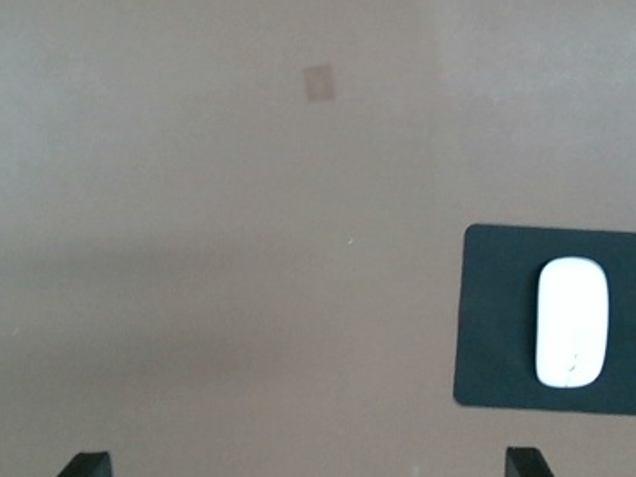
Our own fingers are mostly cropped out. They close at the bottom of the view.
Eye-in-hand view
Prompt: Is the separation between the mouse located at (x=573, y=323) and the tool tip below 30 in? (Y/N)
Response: Y

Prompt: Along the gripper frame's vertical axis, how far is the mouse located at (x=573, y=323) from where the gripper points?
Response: 2.6 in down

